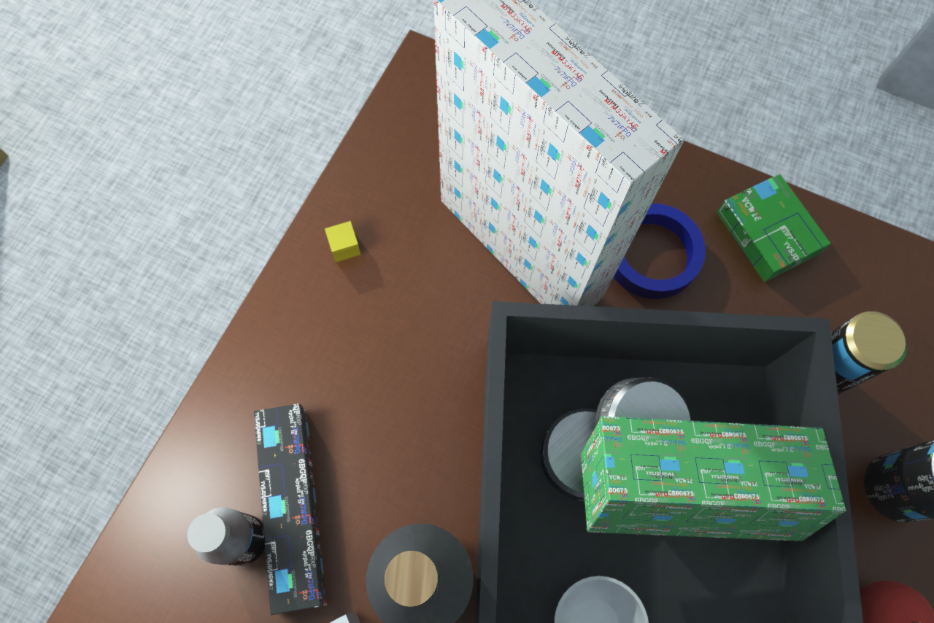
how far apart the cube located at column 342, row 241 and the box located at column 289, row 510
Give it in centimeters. 27.5
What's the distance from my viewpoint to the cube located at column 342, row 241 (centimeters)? 80.3
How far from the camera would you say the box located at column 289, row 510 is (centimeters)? 70.5
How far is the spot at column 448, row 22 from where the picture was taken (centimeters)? 56.1
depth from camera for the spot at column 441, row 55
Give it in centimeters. 60.6
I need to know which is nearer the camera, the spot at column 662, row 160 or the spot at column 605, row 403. spot at column 662, row 160
